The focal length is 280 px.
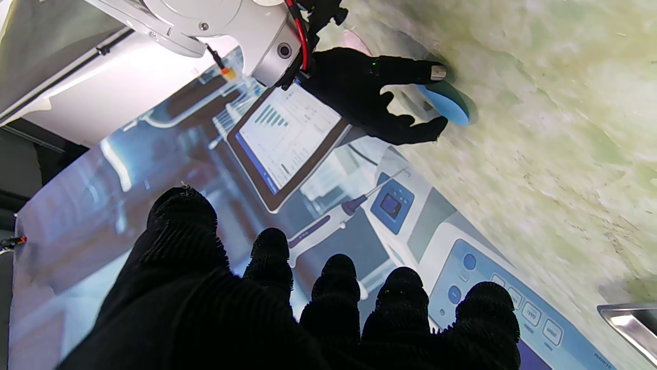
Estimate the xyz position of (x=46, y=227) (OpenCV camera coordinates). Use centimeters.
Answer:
(-94.9, 14.4, 94.0)

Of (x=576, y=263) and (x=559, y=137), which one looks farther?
(x=576, y=263)

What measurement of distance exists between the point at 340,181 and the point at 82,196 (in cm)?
91.8

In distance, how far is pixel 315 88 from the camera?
0.29 meters

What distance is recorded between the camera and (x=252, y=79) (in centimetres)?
102.6

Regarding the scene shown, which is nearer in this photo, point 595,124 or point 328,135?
point 595,124

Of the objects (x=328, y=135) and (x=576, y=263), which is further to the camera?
(x=328, y=135)

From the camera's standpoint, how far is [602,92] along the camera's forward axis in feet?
0.53

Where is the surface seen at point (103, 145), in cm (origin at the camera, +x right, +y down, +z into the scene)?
(-84.8, -15.2, 106.6)

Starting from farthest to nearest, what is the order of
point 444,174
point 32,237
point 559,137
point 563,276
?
1. point 32,237
2. point 444,174
3. point 563,276
4. point 559,137

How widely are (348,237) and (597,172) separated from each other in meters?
0.48

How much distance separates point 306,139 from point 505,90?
628 millimetres

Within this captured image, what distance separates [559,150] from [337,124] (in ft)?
2.05

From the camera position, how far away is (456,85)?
28.2cm

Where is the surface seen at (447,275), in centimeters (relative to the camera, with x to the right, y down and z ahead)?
(24.5, 17.8, 55.6)

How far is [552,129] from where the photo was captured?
0.703 feet

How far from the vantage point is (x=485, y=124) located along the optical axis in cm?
28.4

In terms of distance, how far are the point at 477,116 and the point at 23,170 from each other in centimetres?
366.0

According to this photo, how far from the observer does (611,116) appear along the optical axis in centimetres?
16.7

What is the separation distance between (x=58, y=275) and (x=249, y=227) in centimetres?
62.0

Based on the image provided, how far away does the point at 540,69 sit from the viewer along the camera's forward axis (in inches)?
7.35

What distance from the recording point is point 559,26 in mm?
158

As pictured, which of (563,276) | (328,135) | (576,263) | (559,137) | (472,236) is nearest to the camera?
(559,137)
